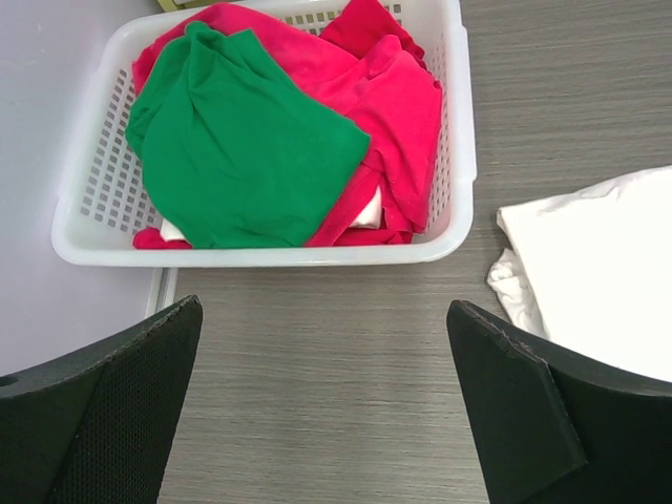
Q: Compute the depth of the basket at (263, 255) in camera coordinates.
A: about 11.9 inches
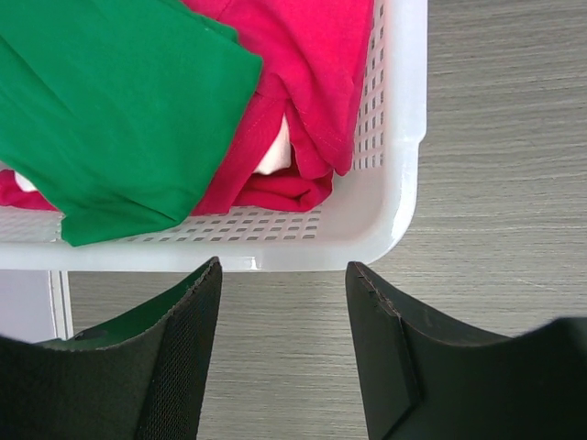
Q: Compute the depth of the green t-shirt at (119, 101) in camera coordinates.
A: about 7.3 inches
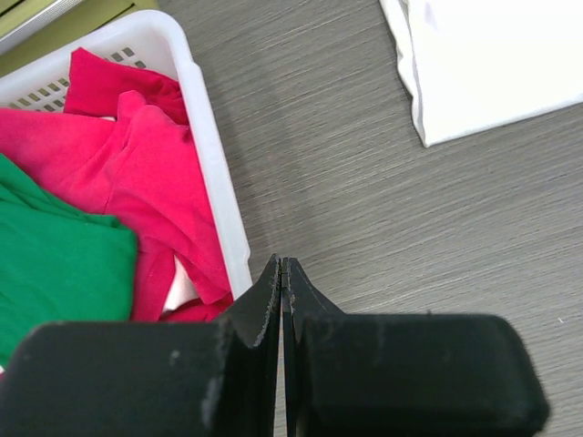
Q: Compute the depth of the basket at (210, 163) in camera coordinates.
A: about 9.0 inches
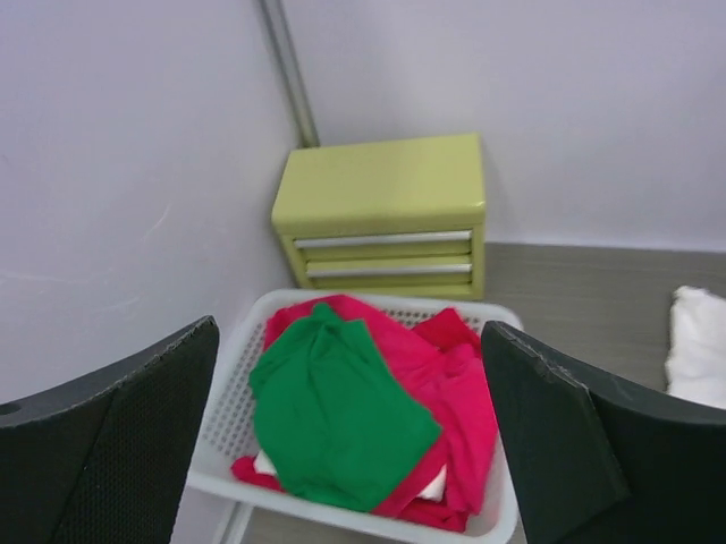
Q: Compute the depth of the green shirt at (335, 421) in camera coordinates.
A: about 18.4 inches
